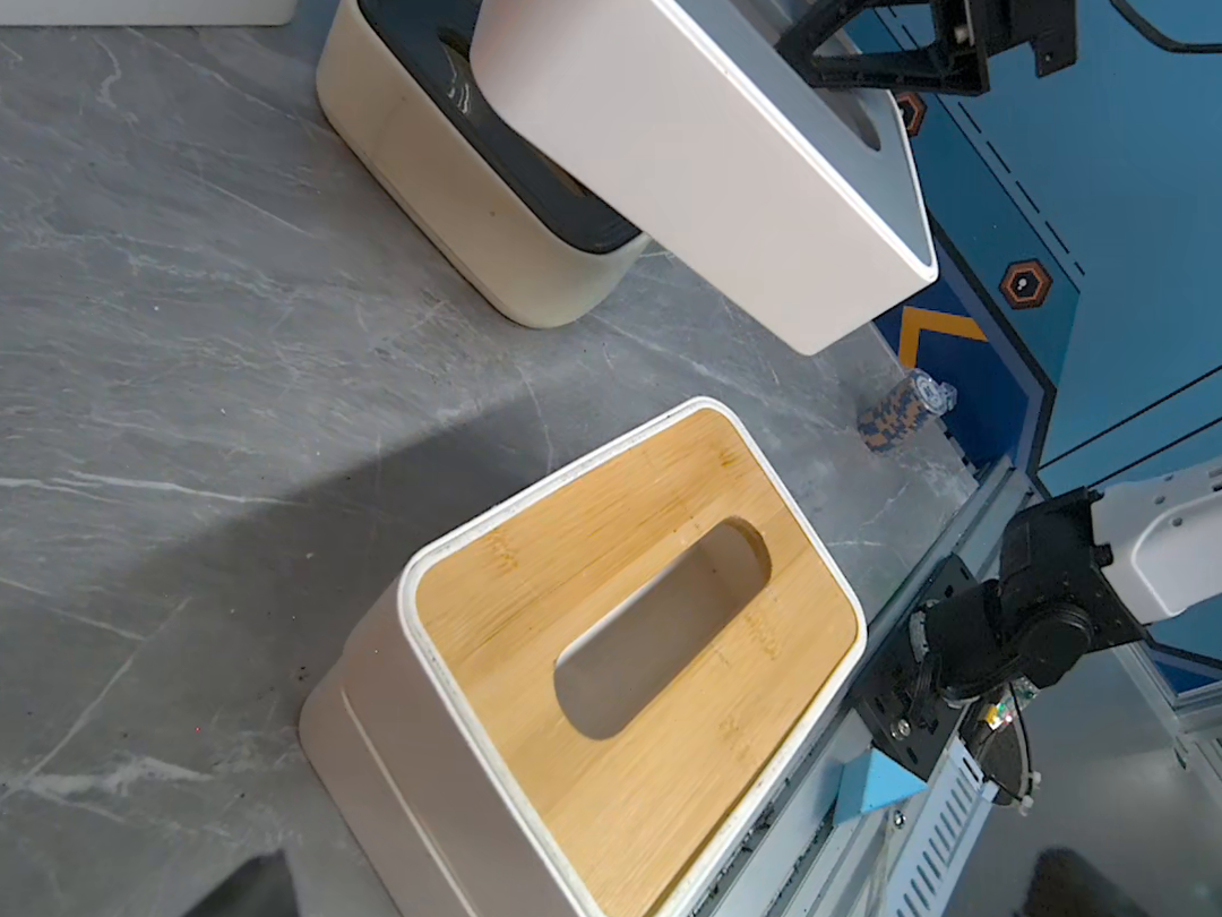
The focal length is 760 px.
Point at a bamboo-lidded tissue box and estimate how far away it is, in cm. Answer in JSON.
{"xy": [559, 719], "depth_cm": 22.5}
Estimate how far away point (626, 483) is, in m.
0.28
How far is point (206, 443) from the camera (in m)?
0.32
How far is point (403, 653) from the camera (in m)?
0.21
